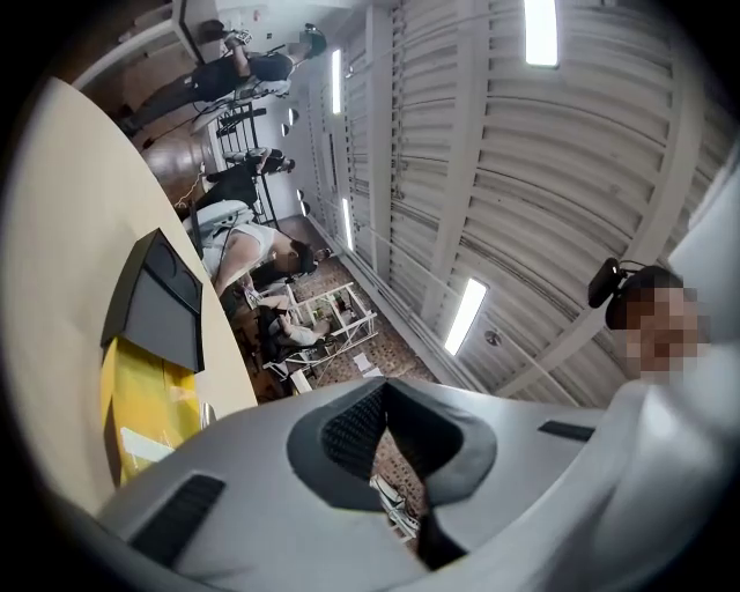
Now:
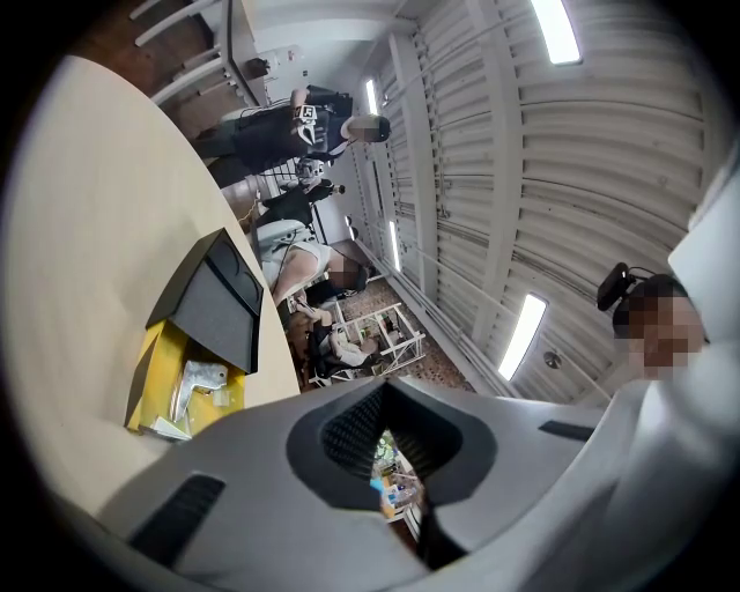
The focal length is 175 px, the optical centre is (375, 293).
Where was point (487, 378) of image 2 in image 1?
[436, 353]
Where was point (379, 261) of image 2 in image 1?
[332, 239]
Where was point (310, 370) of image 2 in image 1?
[263, 355]
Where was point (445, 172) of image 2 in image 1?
[403, 153]
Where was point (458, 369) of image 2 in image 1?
[409, 345]
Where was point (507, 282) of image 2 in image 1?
[453, 265]
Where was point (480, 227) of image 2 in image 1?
[432, 210]
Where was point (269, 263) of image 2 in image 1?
[211, 248]
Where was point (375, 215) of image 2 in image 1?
[328, 190]
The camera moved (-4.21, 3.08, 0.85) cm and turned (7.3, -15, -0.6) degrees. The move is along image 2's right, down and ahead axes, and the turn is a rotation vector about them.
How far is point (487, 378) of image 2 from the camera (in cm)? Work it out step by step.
Same point in image 1: (436, 353)
Lens distortion: too large to triangulate
Depth ≈ 209.2 cm
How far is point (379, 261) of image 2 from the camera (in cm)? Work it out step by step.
Same point in image 1: (332, 239)
Lens distortion: small
With the camera's turn undone = (332, 239) rotated by (-7.3, 15, 0.6) degrees = (380, 264)
Shift in y = 264 − 261 = 3 px, too small to triangulate
Depth ≈ 450.6 cm
